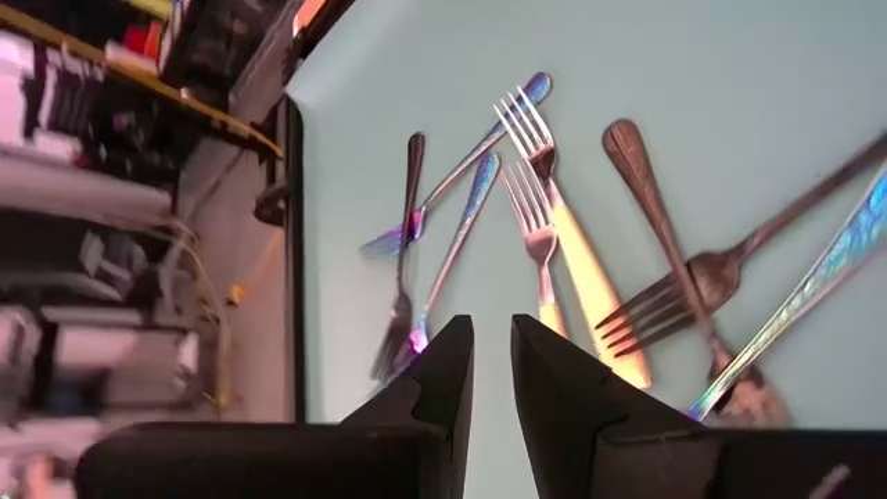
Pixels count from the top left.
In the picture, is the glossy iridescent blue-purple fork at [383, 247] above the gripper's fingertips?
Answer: Yes
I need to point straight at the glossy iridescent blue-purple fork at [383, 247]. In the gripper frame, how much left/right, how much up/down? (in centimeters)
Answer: Left by 6.7 centimeters and down by 7.2 centimeters
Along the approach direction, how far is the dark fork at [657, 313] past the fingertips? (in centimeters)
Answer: Roughly 9.7 centimeters
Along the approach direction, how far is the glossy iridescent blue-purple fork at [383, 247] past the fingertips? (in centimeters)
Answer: Roughly 27.0 centimeters
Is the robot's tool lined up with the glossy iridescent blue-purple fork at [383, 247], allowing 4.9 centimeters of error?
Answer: No
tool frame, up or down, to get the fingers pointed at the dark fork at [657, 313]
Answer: Down
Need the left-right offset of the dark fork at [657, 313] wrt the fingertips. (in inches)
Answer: Right by 3.6 inches
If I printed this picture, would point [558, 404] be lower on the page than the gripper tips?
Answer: Yes
